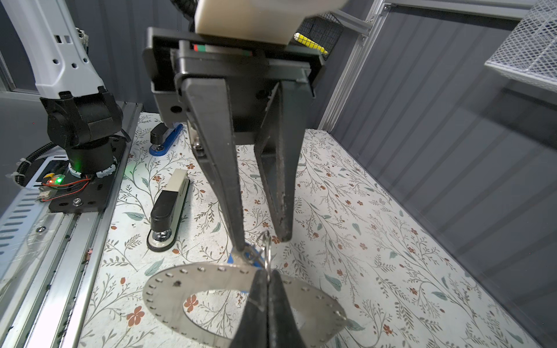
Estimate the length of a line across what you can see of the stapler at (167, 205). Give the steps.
Physical size: about 14.5 cm
Edge pixels: (157, 251), (176, 169)
Apparent size = sqrt((176 - 157)^2 + (251 - 169)^2) = 84 px
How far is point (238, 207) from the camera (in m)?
0.10
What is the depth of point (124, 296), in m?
0.25
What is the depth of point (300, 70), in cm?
11.8
